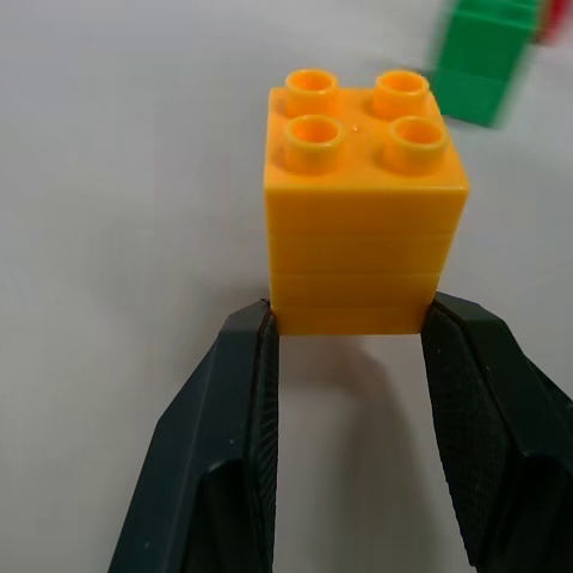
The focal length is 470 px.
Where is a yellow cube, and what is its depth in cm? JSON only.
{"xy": [359, 203], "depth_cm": 7.7}
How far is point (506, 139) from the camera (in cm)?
18.7
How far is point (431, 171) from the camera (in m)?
0.077
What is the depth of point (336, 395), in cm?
10.9
